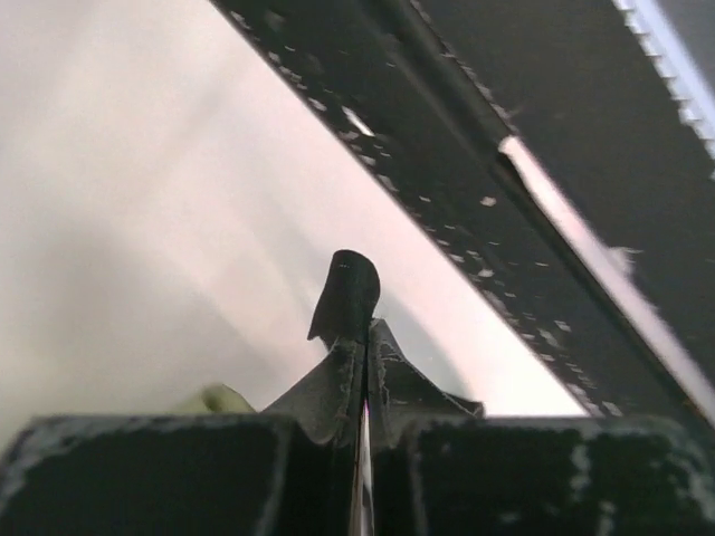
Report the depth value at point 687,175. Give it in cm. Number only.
21.0
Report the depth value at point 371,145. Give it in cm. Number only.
22.6
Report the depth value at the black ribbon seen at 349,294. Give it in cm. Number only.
14.0
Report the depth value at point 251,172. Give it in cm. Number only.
24.1
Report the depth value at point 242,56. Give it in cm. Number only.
21.6
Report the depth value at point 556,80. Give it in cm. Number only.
20.0
